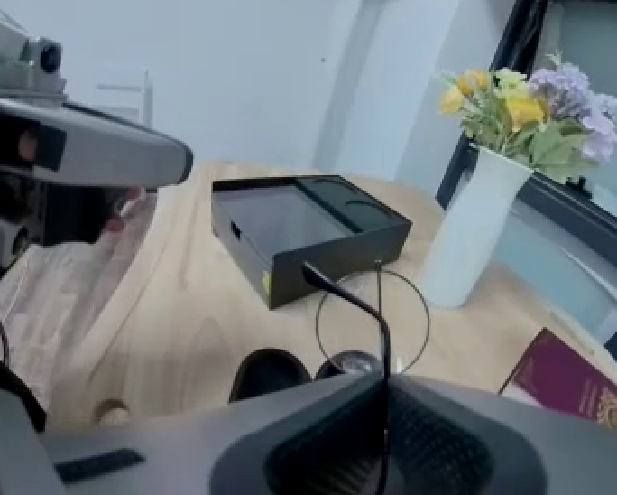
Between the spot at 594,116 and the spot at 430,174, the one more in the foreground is the spot at 594,116.
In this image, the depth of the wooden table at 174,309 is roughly 31.3 cm.
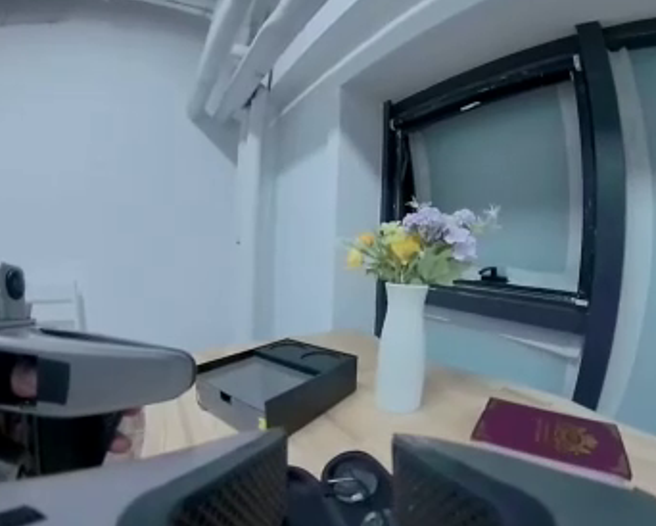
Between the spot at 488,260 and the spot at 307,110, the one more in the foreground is the spot at 488,260.
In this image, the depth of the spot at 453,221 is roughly 47.7 cm.
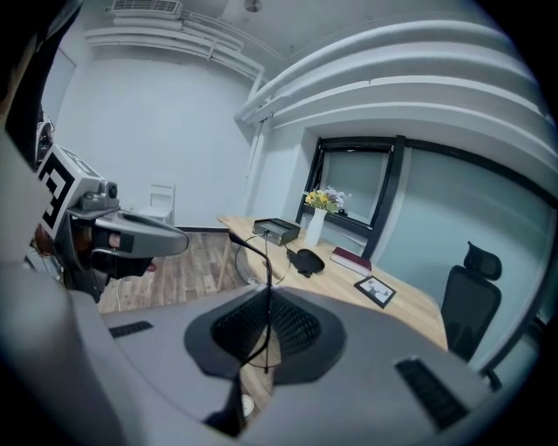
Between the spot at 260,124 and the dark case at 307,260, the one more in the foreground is the dark case at 307,260.
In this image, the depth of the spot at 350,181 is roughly 129.4 cm.
